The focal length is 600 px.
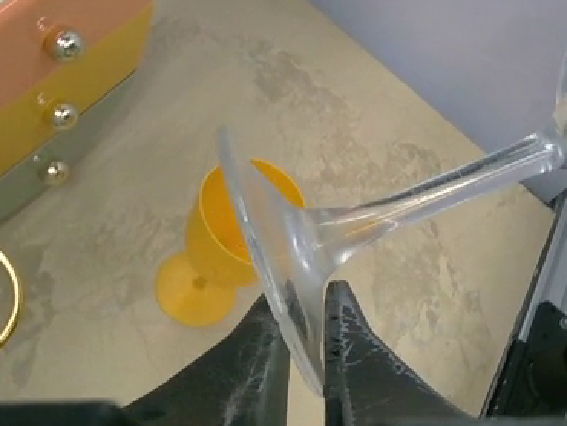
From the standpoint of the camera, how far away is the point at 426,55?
31.22 inches

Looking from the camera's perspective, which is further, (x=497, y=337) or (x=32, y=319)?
(x=497, y=337)

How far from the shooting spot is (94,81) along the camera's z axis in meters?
0.465

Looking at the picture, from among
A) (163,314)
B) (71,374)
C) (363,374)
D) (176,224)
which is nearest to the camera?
(363,374)

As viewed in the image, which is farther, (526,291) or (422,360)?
(526,291)

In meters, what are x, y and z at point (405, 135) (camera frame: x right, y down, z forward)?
(0.158, -0.100, 0.759)

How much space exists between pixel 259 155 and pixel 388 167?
0.546ft

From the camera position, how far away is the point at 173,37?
68.6cm

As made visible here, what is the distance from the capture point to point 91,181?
572 millimetres

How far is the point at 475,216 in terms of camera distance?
743 millimetres

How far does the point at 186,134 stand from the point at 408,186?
10.75 inches

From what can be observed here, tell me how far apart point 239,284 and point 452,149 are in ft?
1.432

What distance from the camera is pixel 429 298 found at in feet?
2.161

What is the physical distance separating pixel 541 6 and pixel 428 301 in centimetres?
37.2

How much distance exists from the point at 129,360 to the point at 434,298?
33.3 cm

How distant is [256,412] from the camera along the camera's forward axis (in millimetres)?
72

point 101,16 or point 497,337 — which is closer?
point 101,16

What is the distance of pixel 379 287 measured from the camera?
0.640 m

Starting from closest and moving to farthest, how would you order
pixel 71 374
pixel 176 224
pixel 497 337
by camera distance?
1. pixel 71 374
2. pixel 176 224
3. pixel 497 337

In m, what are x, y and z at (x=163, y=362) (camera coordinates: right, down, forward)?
(-0.101, 0.127, 0.524)

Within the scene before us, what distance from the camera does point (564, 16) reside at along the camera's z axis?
0.663 meters

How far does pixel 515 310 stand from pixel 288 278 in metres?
0.643

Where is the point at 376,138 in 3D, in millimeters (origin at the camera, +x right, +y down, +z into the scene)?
(116, -93, 737)
